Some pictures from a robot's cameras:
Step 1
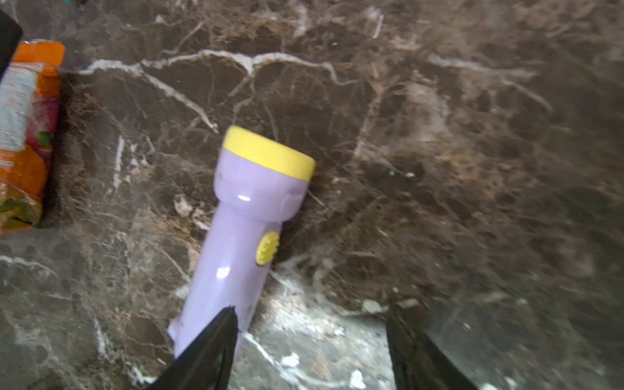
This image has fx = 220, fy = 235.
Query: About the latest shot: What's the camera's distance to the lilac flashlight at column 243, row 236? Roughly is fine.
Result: ~102 millimetres.
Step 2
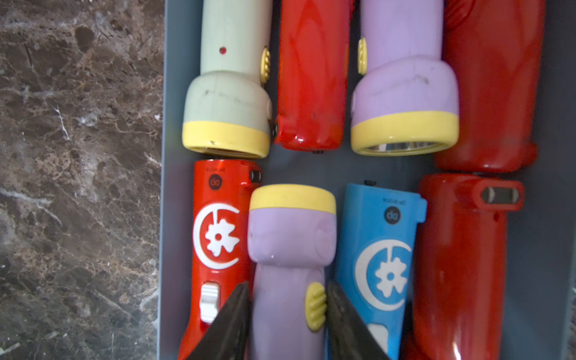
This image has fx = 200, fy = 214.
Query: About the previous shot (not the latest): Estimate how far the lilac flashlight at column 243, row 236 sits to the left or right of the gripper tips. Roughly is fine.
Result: Left: 32 millimetres.
